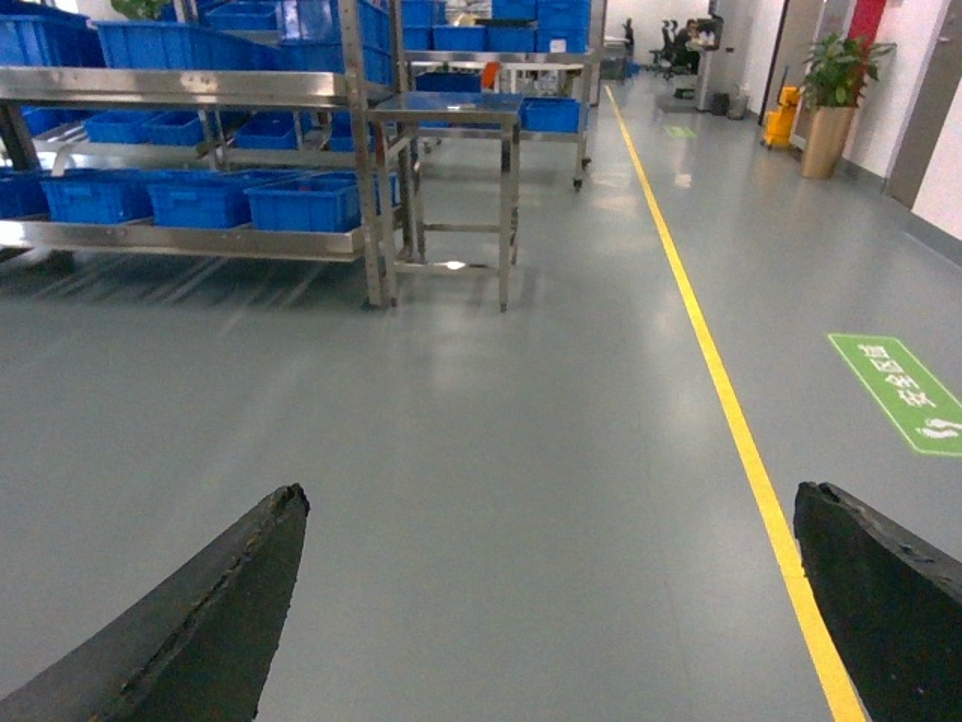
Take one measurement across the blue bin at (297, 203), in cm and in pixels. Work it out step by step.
True size ≈ 40.0 cm
Edge pixels: (250, 203), (358, 203)
Size in the image = 358 − 250 = 108 px
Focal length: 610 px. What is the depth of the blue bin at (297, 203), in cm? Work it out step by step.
Distance = focal length × true size ÷ size in the image = 610 × 40.0 ÷ 108 = 225.9 cm
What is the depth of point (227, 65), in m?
2.279
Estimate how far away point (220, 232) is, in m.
2.299
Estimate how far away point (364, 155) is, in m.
2.211
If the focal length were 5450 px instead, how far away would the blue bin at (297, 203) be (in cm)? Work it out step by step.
Distance = focal length × true size ÷ size in the image = 5450 × 40.0 ÷ 108 = 2018.5 cm
